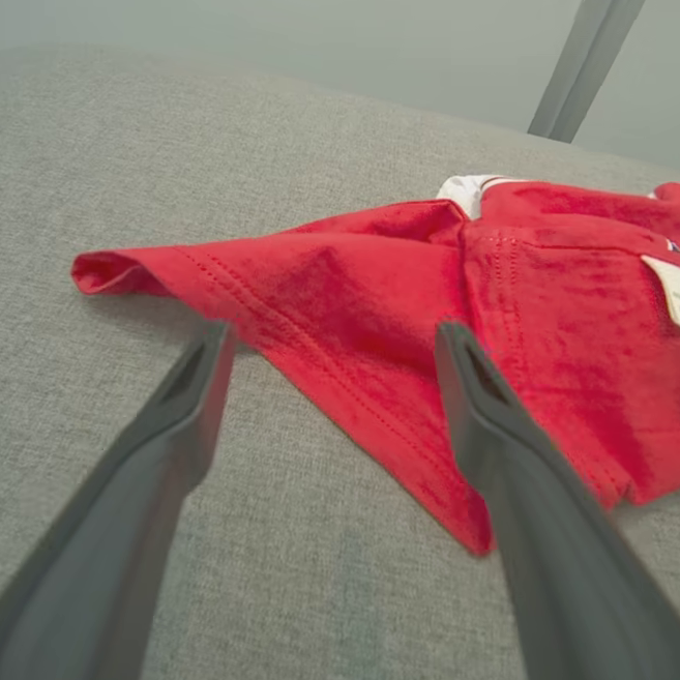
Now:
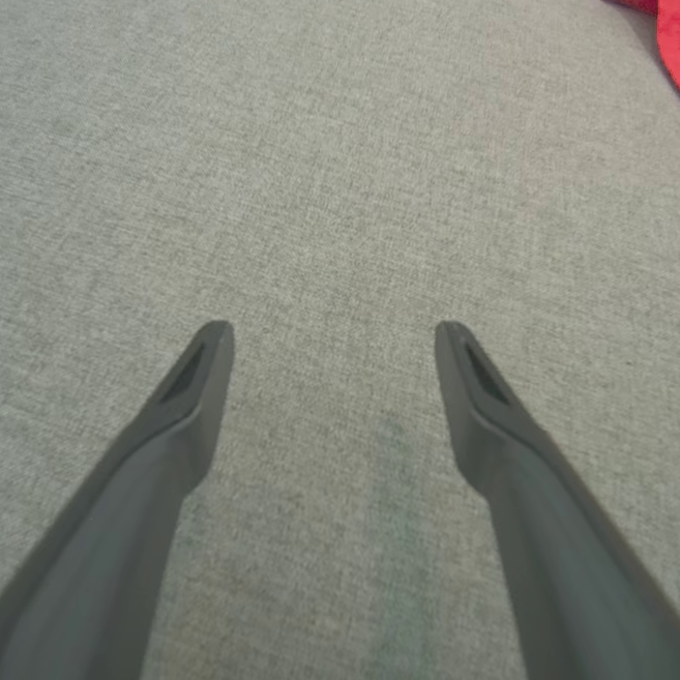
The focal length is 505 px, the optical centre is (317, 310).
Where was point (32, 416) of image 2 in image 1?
out of view
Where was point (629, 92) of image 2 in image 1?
hidden
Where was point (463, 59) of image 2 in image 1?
hidden
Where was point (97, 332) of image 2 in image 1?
[2, 565]
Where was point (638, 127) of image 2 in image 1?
hidden
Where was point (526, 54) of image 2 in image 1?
hidden
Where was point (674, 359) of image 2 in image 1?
hidden
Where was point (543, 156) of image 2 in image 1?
hidden
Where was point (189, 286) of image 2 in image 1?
hidden
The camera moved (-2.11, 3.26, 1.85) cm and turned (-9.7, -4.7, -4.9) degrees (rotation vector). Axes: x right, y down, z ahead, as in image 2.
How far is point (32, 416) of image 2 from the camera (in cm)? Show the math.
Same point in image 1: out of view, so can't triangulate
Estimated depth ≈ 12.2 cm
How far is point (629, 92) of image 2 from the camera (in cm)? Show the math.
Same point in image 1: hidden, so can't triangulate
Estimated depth ≈ 22.2 cm
